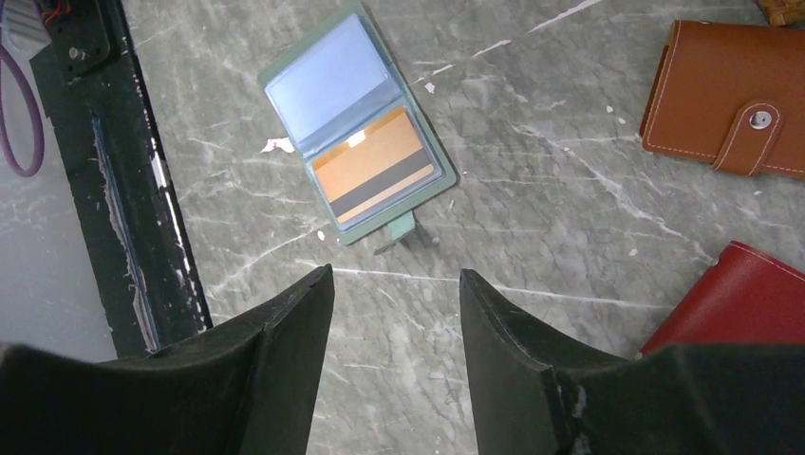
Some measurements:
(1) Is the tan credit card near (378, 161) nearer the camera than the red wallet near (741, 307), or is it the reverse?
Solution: The red wallet
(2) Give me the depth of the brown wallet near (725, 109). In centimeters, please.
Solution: ~22.8 cm
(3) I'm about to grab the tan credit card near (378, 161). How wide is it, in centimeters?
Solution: ~5.4 cm
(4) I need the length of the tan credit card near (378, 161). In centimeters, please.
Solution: ~8.6 cm
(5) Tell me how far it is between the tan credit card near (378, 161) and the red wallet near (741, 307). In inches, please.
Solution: ~9.5 in
